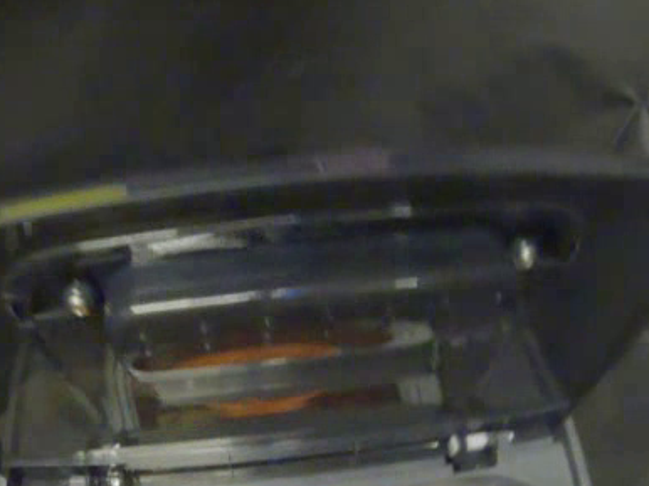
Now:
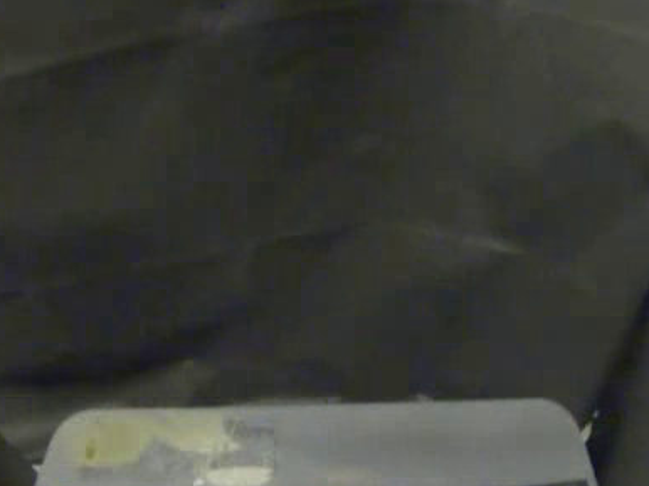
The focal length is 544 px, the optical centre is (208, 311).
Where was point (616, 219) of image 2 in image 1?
[559, 142]
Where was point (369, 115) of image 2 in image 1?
[301, 39]
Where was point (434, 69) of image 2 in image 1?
out of view
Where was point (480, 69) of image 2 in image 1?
out of view
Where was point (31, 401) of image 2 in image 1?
out of view
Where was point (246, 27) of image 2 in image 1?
out of view
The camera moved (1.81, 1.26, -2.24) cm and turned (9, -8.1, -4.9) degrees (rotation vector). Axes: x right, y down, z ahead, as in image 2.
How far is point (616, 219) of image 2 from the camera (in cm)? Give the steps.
In image 1: (559, 142)
Lens distortion: too large to triangulate
Estimated depth ≈ 48.4 cm
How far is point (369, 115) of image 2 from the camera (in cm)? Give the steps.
In image 1: (301, 39)
Lens distortion: too large to triangulate
Estimated depth ≈ 55.3 cm
